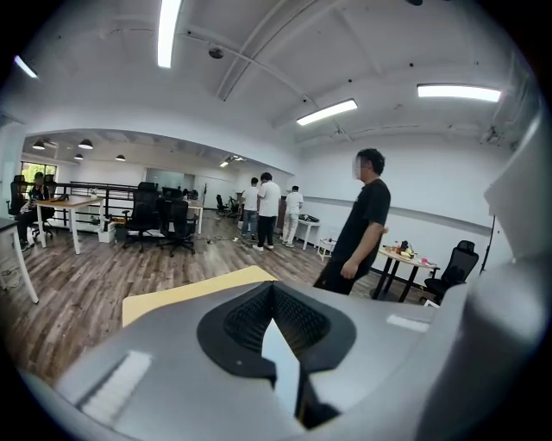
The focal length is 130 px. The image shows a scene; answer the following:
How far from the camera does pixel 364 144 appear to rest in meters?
2.609

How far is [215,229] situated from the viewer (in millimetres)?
3813

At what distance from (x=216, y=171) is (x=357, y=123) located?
17.872ft

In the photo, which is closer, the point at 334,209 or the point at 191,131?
the point at 191,131

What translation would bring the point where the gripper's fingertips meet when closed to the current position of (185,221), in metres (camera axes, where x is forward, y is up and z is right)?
(1.678, 0.001, -1.356)

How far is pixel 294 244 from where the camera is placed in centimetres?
378.4

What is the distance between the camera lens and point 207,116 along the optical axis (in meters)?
2.305

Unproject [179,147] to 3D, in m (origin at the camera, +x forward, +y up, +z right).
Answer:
(4.399, 2.995, -3.945)

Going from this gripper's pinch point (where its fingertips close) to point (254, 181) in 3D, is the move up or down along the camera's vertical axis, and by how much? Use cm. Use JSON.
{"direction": "up", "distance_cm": 106.1}

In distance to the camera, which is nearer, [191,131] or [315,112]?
[315,112]

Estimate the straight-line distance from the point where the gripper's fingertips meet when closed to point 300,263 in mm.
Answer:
2586

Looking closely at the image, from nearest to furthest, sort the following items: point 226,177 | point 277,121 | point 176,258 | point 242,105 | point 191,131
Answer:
point 176,258, point 191,131, point 242,105, point 277,121, point 226,177

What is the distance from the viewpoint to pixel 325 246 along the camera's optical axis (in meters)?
2.856

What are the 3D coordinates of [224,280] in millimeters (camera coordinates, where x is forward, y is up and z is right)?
(517, -271, -212)

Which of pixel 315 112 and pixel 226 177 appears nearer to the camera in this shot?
pixel 315 112

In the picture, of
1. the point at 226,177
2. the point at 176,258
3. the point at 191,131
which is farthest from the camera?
the point at 226,177

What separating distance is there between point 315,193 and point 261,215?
191.1 cm

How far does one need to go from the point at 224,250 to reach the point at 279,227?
290.7cm

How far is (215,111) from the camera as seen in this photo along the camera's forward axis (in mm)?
2365

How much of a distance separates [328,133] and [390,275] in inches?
146.58

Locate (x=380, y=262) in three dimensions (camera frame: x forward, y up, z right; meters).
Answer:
(2.374, -0.997, 2.429)

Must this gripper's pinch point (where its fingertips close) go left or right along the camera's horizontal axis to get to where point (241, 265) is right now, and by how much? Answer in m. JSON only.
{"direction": "left", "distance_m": 0.526}

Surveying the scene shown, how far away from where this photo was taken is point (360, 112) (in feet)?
6.503

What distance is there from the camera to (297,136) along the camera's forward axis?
12.228 feet

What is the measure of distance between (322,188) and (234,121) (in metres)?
2.927

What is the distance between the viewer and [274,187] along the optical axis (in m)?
2.674

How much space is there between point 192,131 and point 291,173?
2968 millimetres
